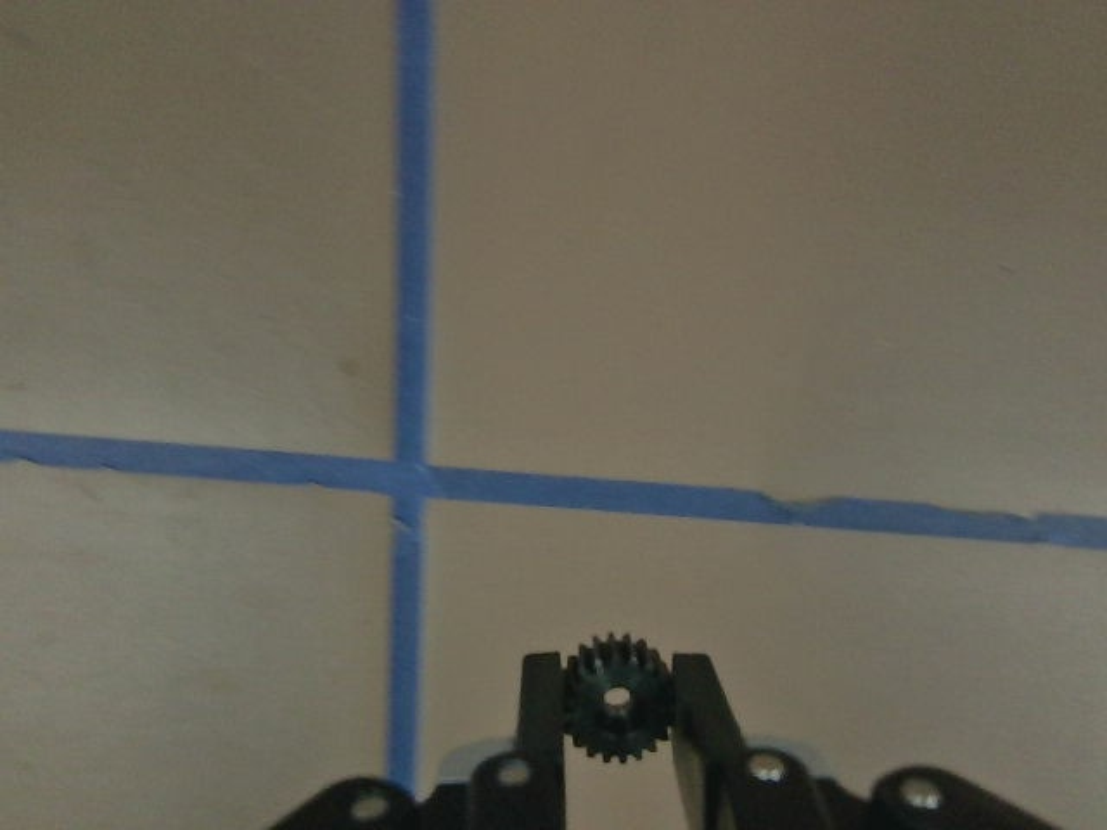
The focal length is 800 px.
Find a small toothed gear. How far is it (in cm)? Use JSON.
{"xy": [616, 678], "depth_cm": 14.9}
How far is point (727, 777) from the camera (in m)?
0.112
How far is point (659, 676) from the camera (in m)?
0.149
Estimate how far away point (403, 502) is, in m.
0.242
